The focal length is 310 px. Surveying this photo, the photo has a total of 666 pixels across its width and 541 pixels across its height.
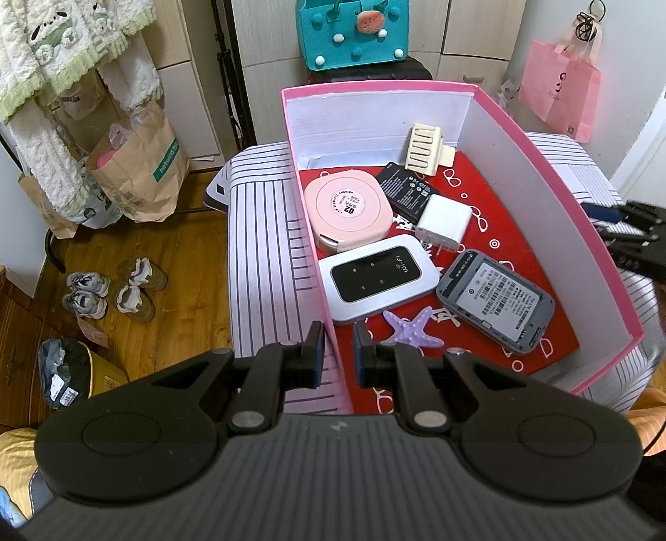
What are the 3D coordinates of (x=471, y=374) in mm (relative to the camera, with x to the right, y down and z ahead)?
(35, 31, 72)

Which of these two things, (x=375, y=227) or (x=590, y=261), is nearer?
(x=590, y=261)

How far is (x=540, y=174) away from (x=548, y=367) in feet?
0.541

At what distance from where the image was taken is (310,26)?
2.035 ft

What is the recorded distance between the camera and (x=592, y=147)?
70.0 cm

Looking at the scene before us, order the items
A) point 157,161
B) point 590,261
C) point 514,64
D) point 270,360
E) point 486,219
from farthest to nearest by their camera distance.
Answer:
point 514,64 → point 157,161 → point 486,219 → point 590,261 → point 270,360

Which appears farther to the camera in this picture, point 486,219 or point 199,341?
point 199,341

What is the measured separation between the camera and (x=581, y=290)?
0.628 feet

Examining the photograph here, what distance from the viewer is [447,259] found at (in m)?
0.268

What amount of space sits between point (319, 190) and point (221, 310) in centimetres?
81.2

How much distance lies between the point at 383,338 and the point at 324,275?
0.069m

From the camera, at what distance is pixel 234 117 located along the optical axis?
121.7 centimetres

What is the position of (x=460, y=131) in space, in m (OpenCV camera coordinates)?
(0.145, -0.148, 0.323)

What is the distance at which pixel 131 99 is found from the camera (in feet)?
2.547

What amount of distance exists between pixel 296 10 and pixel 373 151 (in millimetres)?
698

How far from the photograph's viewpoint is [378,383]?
0.307 feet

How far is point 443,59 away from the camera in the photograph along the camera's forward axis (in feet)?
3.090

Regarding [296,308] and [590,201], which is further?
[590,201]

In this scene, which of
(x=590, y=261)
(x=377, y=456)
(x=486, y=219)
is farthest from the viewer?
(x=486, y=219)

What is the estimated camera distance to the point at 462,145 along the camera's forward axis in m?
0.330

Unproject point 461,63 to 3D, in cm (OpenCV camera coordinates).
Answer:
(48.4, -75.0, 96.3)

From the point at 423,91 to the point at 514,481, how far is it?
319 mm

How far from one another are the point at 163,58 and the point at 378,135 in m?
0.988
